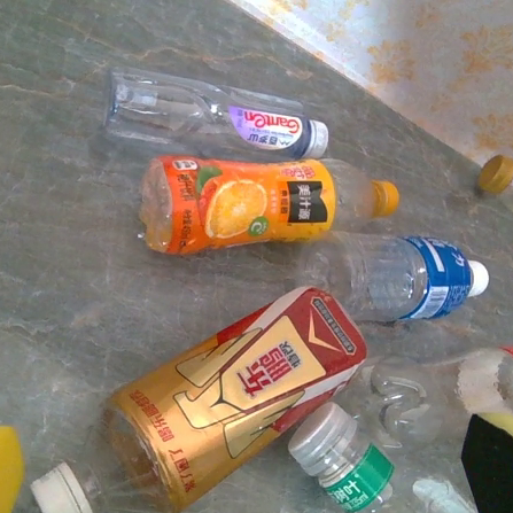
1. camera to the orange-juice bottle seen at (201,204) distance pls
27.2 cm.
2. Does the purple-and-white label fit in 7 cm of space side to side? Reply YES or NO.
YES.
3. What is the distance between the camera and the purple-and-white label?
34.4 cm.
